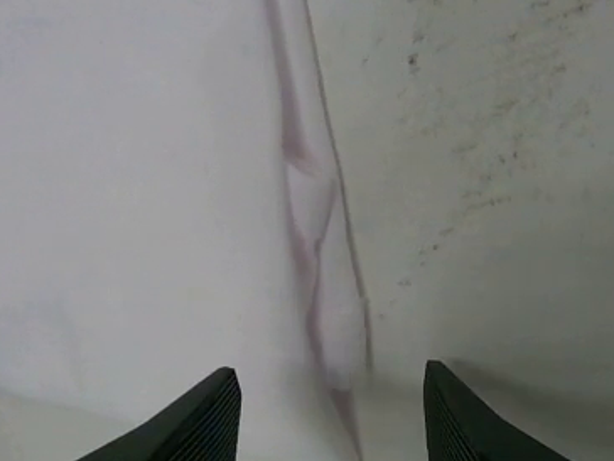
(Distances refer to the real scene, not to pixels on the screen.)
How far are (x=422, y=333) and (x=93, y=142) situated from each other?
0.470ft

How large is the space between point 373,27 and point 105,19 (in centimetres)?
10.8

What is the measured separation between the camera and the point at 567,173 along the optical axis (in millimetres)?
122

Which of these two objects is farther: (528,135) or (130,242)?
(130,242)

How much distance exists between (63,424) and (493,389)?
0.749ft

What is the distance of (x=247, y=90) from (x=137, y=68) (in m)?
0.05

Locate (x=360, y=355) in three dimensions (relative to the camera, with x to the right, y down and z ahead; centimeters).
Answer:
(1.3, 3.2, 16.5)

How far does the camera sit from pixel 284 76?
0.17m

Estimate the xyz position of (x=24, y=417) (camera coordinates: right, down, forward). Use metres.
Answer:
(-0.141, 0.094, 0.334)

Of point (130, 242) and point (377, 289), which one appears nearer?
point (377, 289)

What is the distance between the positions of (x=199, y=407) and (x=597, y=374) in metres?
0.07

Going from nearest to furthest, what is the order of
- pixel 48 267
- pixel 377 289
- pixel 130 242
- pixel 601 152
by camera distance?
pixel 601 152 < pixel 377 289 < pixel 130 242 < pixel 48 267

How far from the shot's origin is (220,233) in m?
0.20

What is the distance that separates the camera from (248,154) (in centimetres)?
18.3

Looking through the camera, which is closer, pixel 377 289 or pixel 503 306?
pixel 503 306

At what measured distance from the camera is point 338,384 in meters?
0.17

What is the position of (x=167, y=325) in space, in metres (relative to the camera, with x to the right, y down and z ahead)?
(-0.047, 0.032, 0.226)

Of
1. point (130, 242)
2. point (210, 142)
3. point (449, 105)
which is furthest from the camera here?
point (130, 242)

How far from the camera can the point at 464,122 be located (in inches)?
5.34

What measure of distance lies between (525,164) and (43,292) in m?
0.23

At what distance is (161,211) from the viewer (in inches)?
8.53

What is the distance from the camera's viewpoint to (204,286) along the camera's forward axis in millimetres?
207

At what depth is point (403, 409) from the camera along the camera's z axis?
0.16 m
